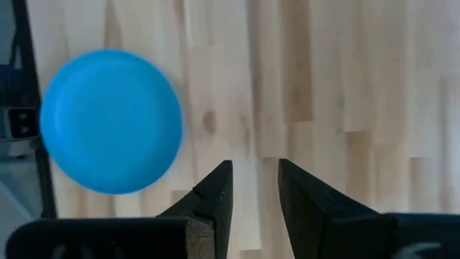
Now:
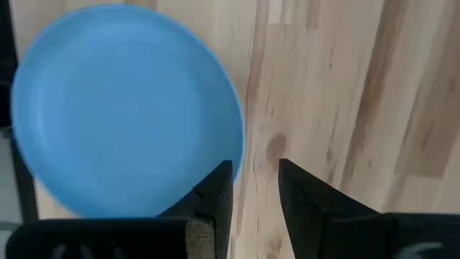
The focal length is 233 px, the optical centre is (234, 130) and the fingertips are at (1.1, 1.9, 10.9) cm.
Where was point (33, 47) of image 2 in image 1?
[53, 80]
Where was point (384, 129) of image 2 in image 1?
[270, 97]
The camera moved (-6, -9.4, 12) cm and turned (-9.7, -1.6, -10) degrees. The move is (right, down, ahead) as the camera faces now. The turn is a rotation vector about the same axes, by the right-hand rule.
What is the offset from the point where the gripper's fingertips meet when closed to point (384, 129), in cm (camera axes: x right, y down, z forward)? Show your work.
Same point in image 1: (270, 97)
Lens distortion: small
Corrected for the turn = (270, 97) rotated by (9.7, 1.6, 10) degrees = (287, 63)
Shift in x = 287 - 384 = -97 px
Pixels from centre = 287 - 234 = 53 px
Depth = (focal length × move right - pixels from centre × move ahead) / shift = (233 × (-6) - 53 × 12) / (-97) = (-1398 - 636) / (-97) = -2034 / (-97) = 21.0 cm
Right of the camera = (x - centre x) × depth / focal length = (384 - 234) × 21.0 / 233 = 13.5 cm
Down from the camera = (y - centre y) × depth / focal length = (129 - 130) × 21.0 / 233 = -0.1 cm
From the fingertips = (right, down, depth) - fingertips = (13.5, -0.1, 21.0) - (1.1, 1.9, 10.9) = (12.4, -2.0, 10.1) cm
Would closing now pinch that exact spot? no
